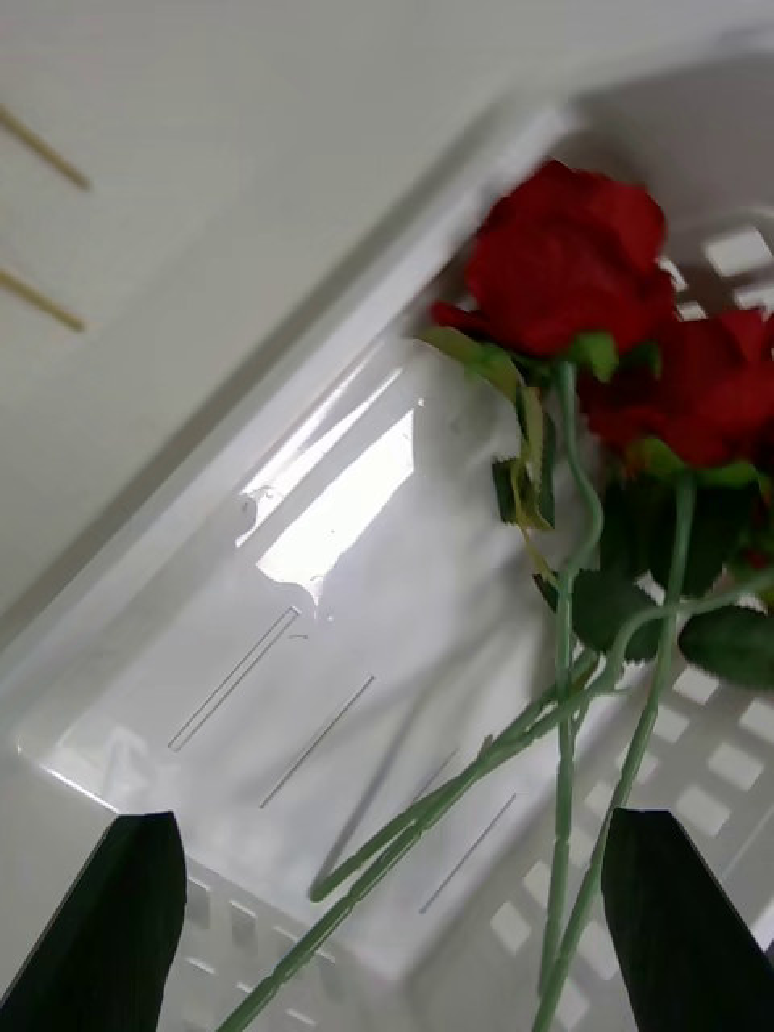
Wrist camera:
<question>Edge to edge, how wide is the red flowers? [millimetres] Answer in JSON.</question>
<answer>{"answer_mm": 67}</answer>
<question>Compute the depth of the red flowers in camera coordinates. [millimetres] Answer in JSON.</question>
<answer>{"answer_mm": 208}</answer>
